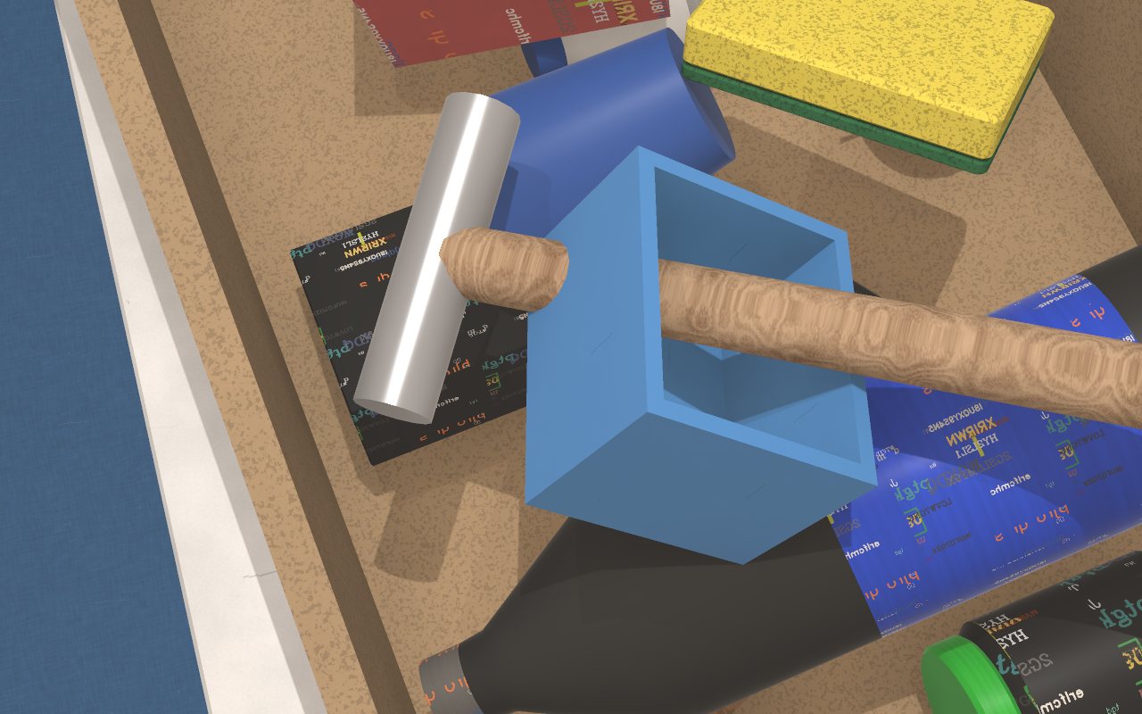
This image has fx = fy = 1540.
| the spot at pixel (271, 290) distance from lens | 27 inches |
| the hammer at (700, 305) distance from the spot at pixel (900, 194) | 10 inches |
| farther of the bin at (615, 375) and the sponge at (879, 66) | the sponge |
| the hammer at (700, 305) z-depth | 19 inches |
